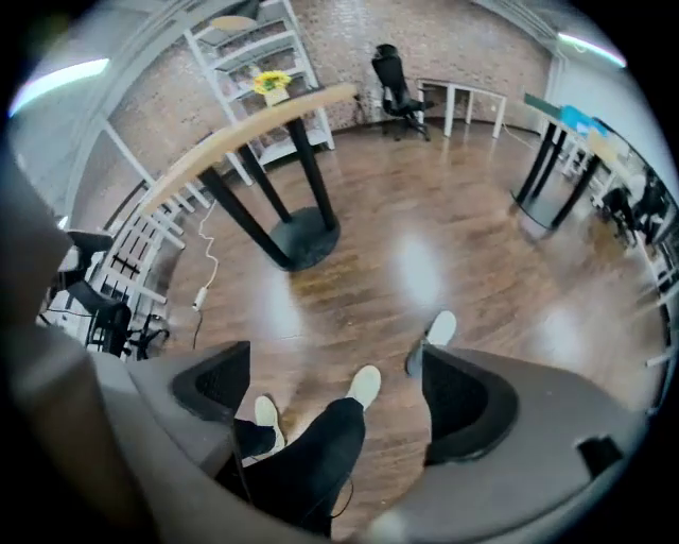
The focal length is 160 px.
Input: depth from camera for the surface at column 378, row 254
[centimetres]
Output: 96.8cm
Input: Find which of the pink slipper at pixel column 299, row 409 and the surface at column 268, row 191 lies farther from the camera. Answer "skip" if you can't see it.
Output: skip
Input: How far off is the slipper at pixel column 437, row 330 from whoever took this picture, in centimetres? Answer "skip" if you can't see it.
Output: 66.0cm
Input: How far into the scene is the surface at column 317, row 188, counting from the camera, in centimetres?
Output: 84.6cm
